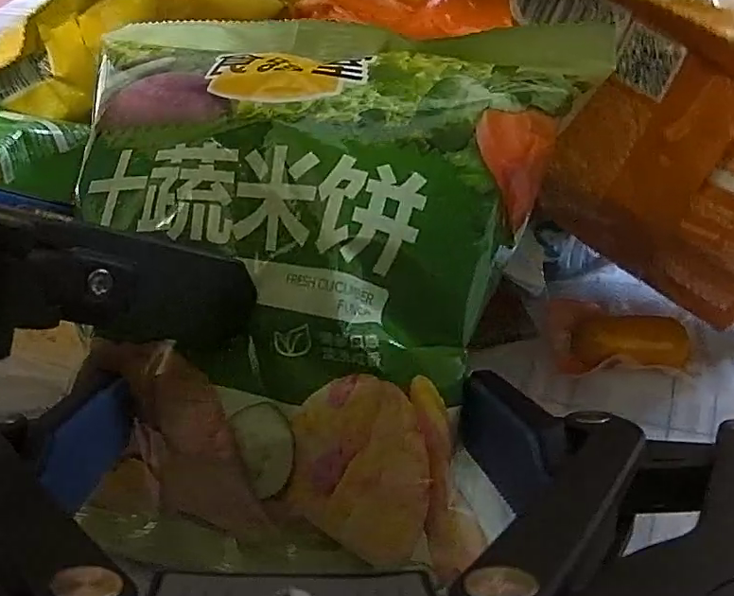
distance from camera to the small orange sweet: 21.8 cm
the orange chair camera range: not in the image
